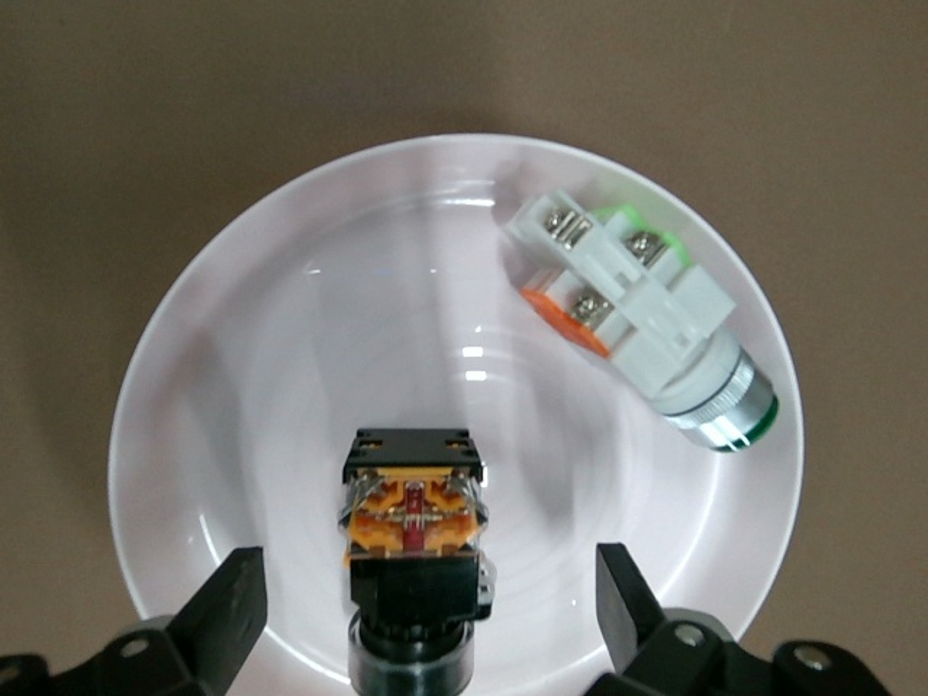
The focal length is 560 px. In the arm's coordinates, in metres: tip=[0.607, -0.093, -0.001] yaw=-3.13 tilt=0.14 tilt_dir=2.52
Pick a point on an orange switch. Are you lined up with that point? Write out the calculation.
Orange switch: at (412, 531)
Spot straight below the gripper: (430, 554)
Offset right in the image ≈ -0.006 m
Offset up in the image ≈ 0.020 m
Image right, in the arm's axes = (cos(yaw), sin(yaw)) = (cos(-3.13), sin(-3.13)) = (-1.000, -0.012)
Image up, in the arm's axes = (-sin(yaw), cos(yaw)) = (0.012, -1.000)
Move = offset right * image right + offset up * image up = -0.006 * (-1.000, -0.012) + 0.020 * (0.012, -1.000) = (0.006, -0.020) m
Target = tip + move = (0.607, -0.093) + (0.006, -0.020) = (0.613, -0.113) m
Distance to move = sqrt(0.006^2 + (-0.020)^2) = 0.021 m
Lined up (within 0.02 m)? 0.021 >= 0.02, so no
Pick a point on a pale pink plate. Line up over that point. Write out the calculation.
Pale pink plate: at (219, 319)
Spot straight below the gripper: (430, 554)
Offset right in the image ≈ -0.051 m
Offset up in the image ≈ 0.072 m
Image right, in the arm's axes = (cos(yaw), sin(yaw)) = (cos(-3.13), sin(-3.13)) = (-1.000, -0.012)
Image up, in the arm's axes = (-sin(yaw), cos(yaw)) = (0.012, -1.000)
Move = offset right * image right + offset up * image up = -0.051 * (-1.000, -0.012) + 0.072 * (0.012, -1.000) = (0.052, -0.071) m
Target = tip + move = (0.607, -0.093) + (0.052, -0.071) = (0.659, -0.164) m
Distance to move = sqrt(0.052^2 + (-0.071)^2) = 0.088 m
Lined up before the move (within 0.02 m)? 0.088 >= 0.02, so no
